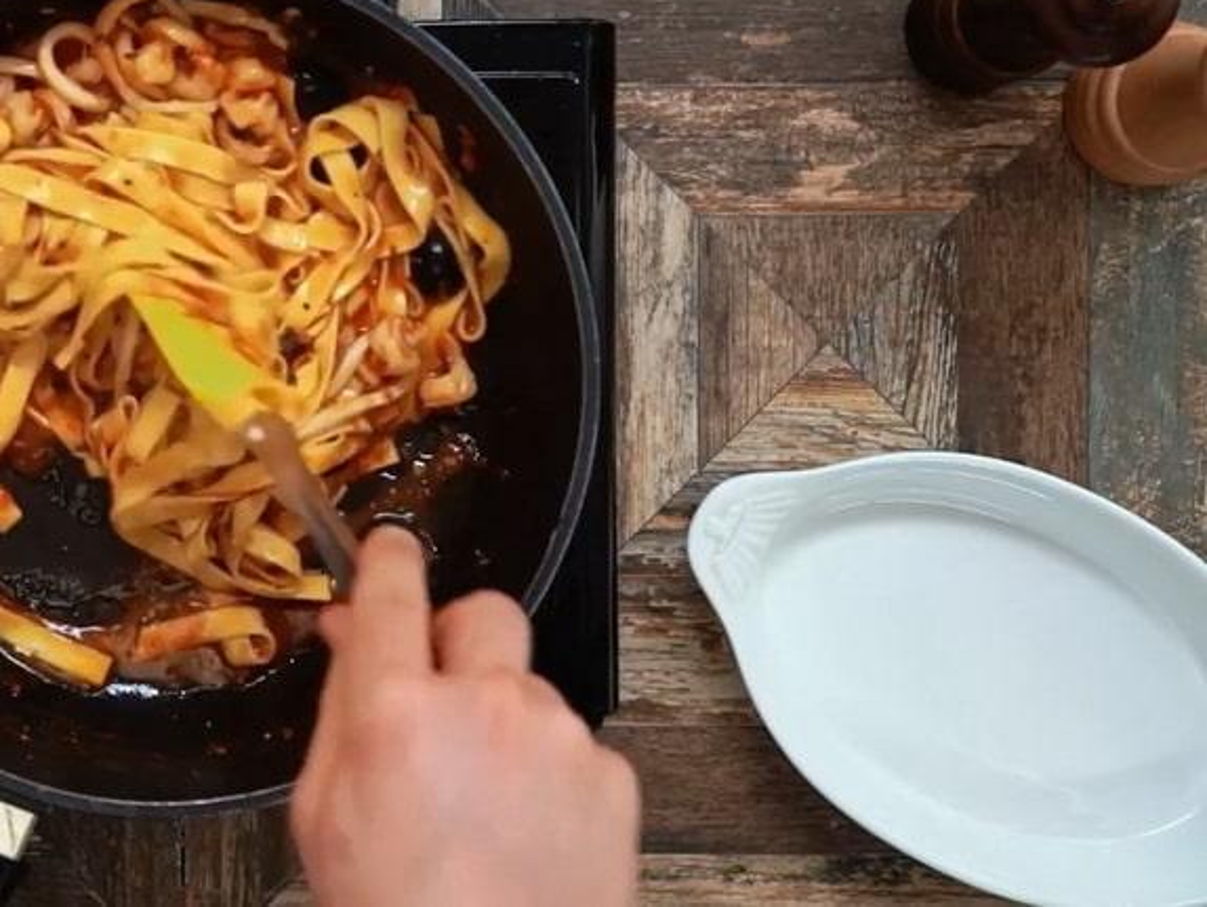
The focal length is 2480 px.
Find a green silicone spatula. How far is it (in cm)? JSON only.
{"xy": [251, 421], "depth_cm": 77.9}
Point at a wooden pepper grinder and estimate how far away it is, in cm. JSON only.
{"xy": [1046, 5], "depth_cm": 81.8}
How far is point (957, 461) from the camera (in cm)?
88.3
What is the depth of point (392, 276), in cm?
83.6
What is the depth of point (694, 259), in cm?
90.9
